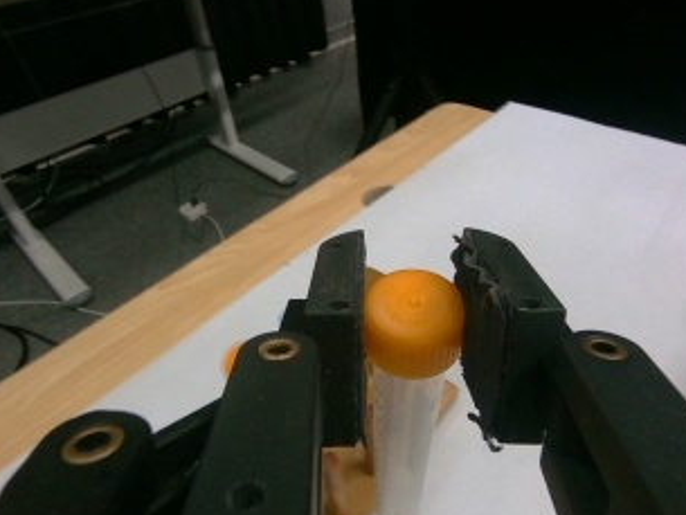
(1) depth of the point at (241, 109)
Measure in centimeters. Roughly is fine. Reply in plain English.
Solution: The point at (241, 109) appears at a camera distance of 221 cm.
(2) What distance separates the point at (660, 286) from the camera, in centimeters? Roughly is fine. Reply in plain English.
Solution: In camera coordinates, the point at (660, 286) has a depth of 37 cm.
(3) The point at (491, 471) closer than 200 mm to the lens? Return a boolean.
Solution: False
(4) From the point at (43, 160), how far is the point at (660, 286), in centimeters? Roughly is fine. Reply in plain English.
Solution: A string stretched from the point at (43, 160) to the point at (660, 286) would measure 205 cm.
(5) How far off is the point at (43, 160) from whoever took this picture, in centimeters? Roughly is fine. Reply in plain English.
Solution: The point at (43, 160) sits 186 cm from the camera.
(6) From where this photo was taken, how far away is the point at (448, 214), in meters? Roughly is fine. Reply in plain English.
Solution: The z-distance from the camera to the point at (448, 214) is 0.47 m.
